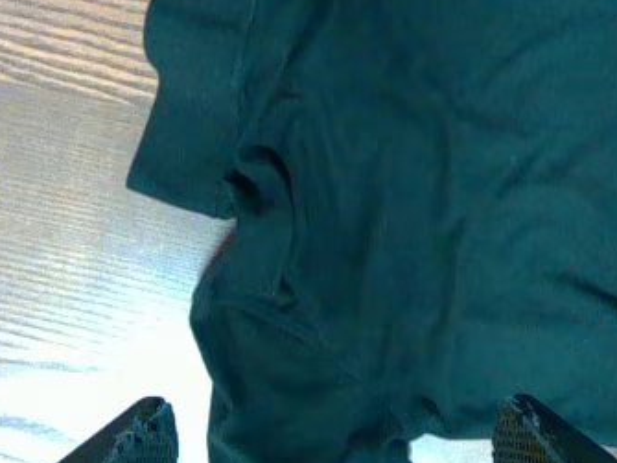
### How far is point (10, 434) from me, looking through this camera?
431 mm

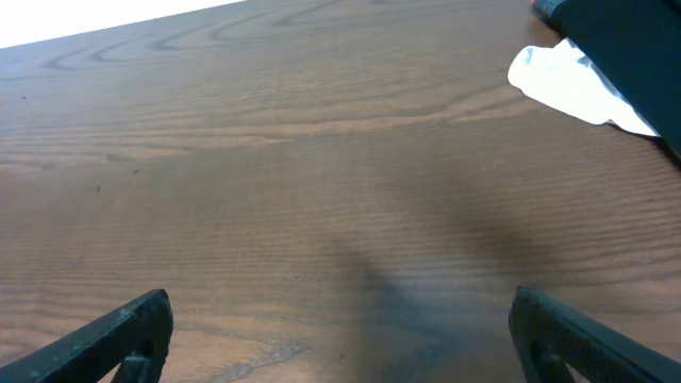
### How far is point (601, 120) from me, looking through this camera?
261 mm

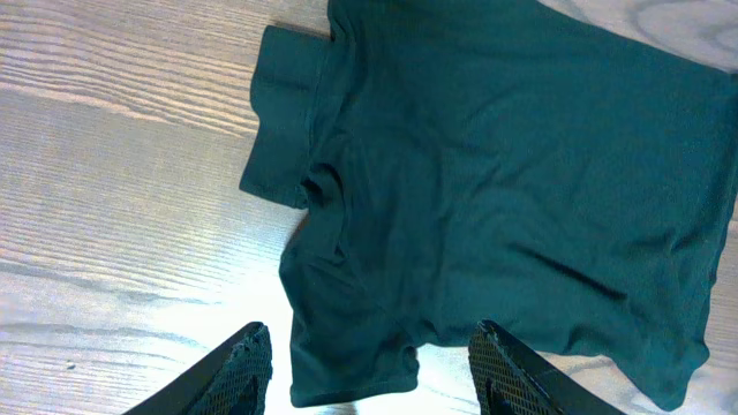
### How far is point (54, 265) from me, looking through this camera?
404 mm

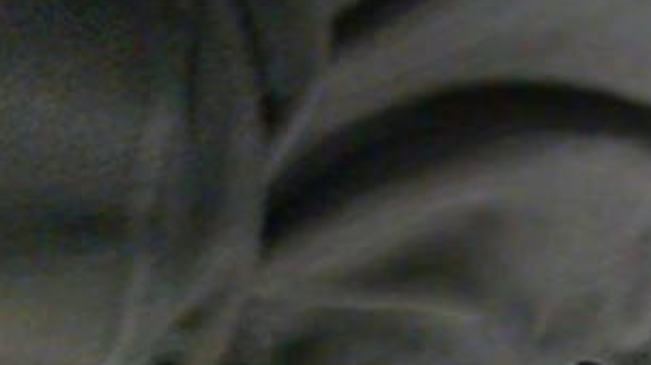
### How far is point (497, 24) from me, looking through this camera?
192 mm

